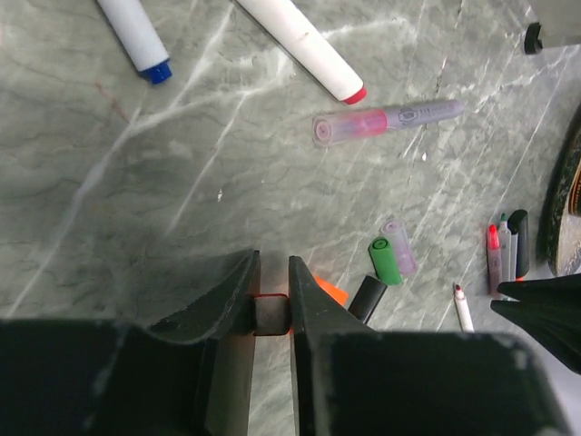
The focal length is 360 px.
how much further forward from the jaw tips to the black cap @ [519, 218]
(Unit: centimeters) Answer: Roughly 14.0 centimeters ahead of the tips.
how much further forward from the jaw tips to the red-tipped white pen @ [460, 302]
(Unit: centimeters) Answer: Roughly 6.3 centimeters ahead of the tips.
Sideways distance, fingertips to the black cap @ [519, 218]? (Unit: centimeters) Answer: From here, 22.8 centimeters to the right.
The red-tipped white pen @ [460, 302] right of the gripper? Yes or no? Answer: yes
